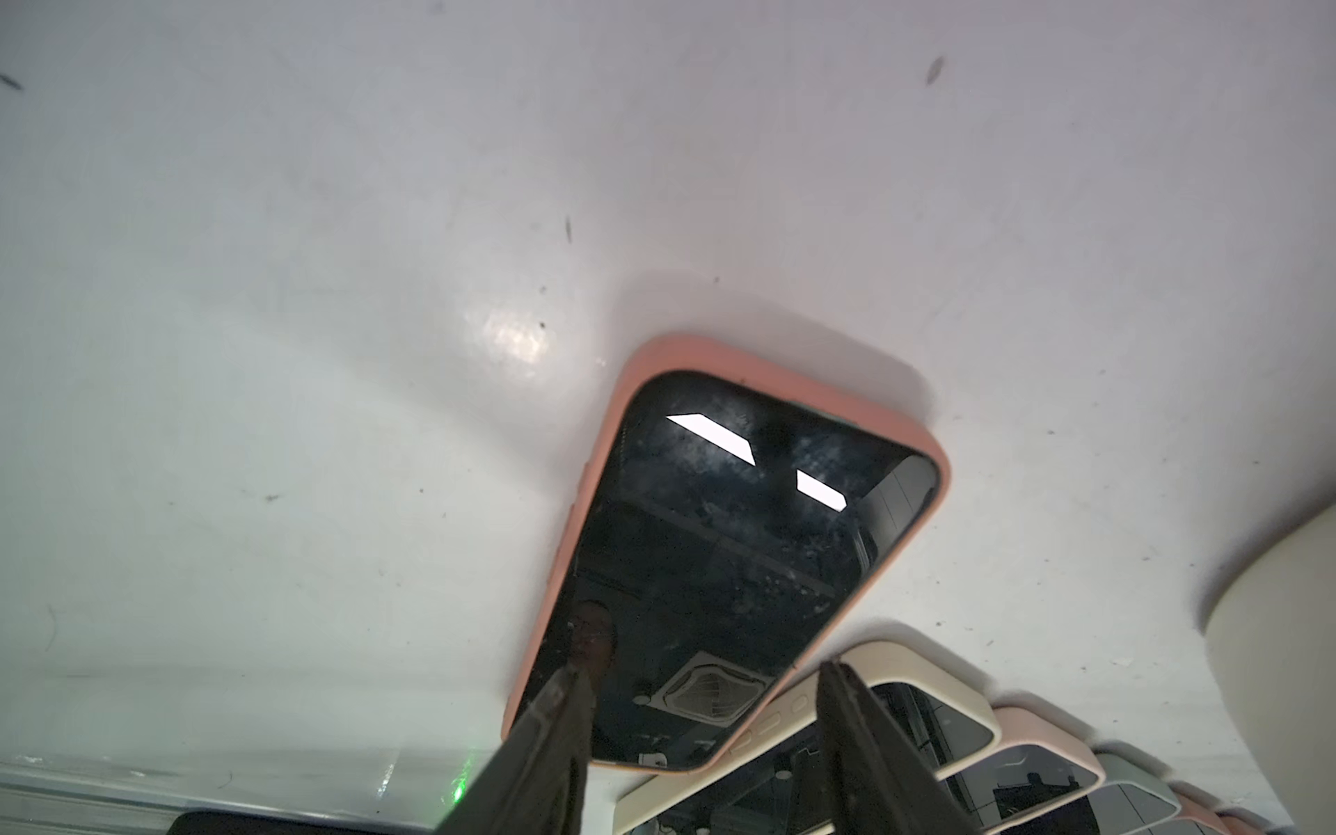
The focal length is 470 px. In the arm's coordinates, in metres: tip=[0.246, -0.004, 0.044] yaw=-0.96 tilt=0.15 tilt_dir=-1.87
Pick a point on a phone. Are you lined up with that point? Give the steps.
Phone: pixel (758, 488)
Going straight down, the gripper lands at: (676, 584)
Offset right in the image ≈ 0.017 m
Offset up in the image ≈ 0.028 m
Image right, in the arm's axes = (cos(yaw), sin(yaw)) = (cos(-0.96), sin(-0.96)) = (0.574, -0.819)
Image up, in the arm's axes = (-sin(yaw), cos(yaw)) = (0.819, 0.574)
Move = offset right · image right + offset up · image up = 0.017 · (0.574, -0.819) + 0.028 · (0.819, 0.574) = (0.033, 0.002) m
Goal = tip + move = (0.246, -0.004) + (0.033, 0.002) = (0.279, -0.002) m
Distance to move = √(0.033² + 0.002²) = 0.033 m
Lined up (within 0.02 m)? 0.033 ≥ 0.02, so no
